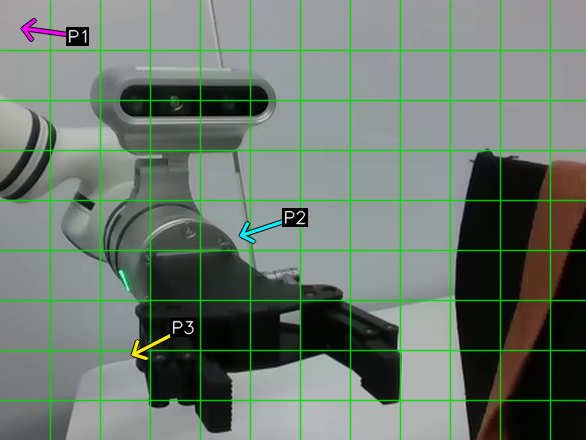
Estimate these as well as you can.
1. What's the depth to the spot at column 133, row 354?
about 848 mm
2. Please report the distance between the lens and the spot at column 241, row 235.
about 857 mm
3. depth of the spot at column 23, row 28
about 791 mm
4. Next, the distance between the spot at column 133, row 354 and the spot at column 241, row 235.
about 165 mm
